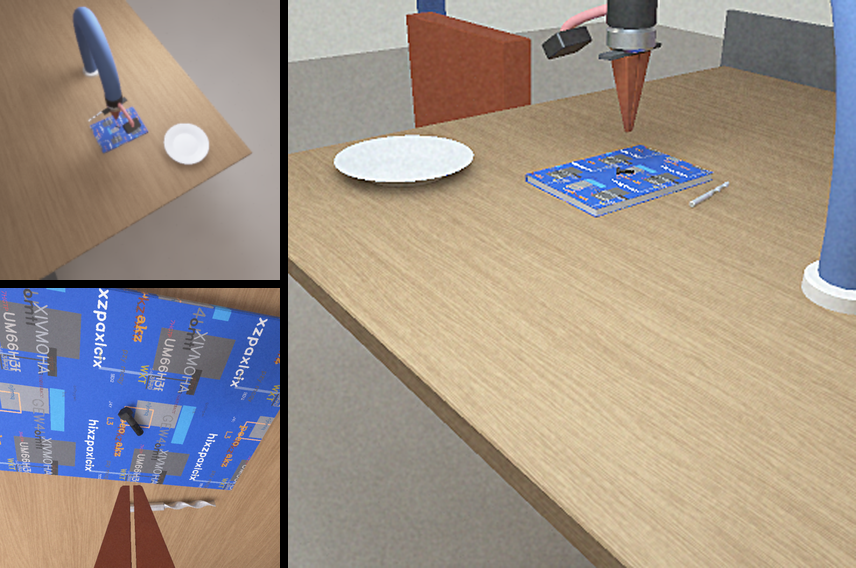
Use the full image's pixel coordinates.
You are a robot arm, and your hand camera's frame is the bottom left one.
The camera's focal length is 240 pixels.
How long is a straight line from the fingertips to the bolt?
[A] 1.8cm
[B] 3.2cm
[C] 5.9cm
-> [C]
